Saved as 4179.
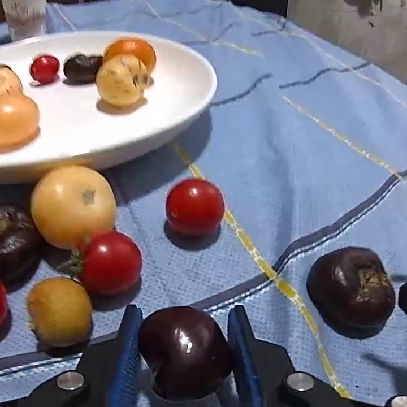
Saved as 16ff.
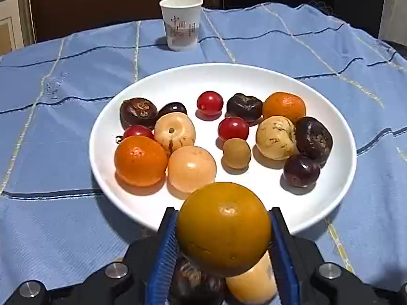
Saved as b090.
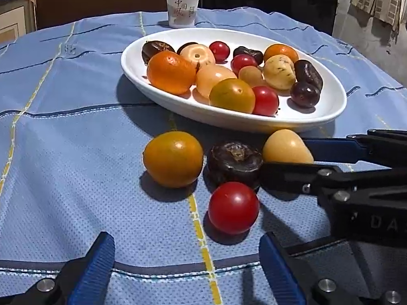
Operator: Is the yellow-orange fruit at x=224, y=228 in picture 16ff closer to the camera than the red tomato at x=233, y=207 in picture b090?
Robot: Yep
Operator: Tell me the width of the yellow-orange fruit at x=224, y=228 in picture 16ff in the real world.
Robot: 1.4 in
